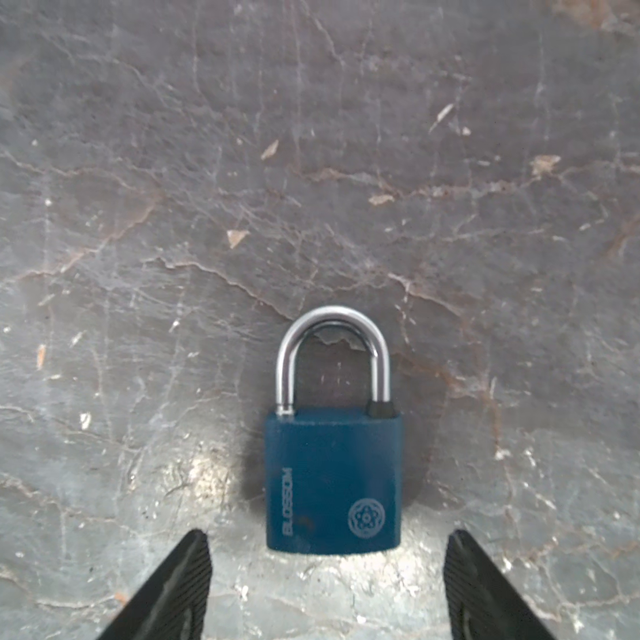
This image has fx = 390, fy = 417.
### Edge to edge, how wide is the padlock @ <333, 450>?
3.6cm

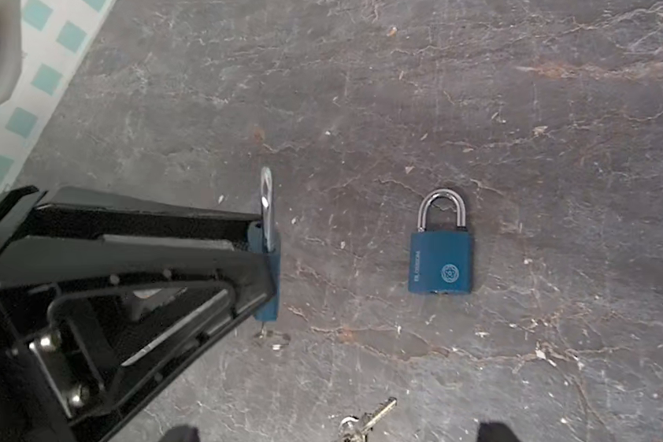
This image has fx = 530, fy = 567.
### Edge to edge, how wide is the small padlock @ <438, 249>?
3.7cm

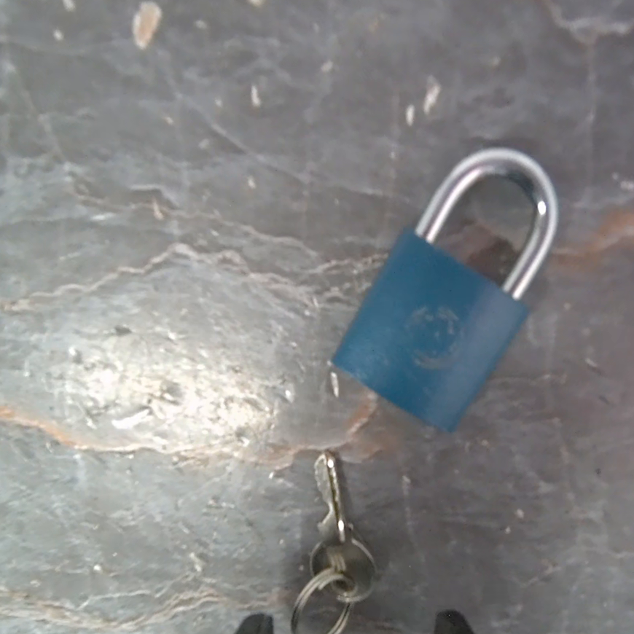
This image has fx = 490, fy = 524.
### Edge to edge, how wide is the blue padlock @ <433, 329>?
2.4cm

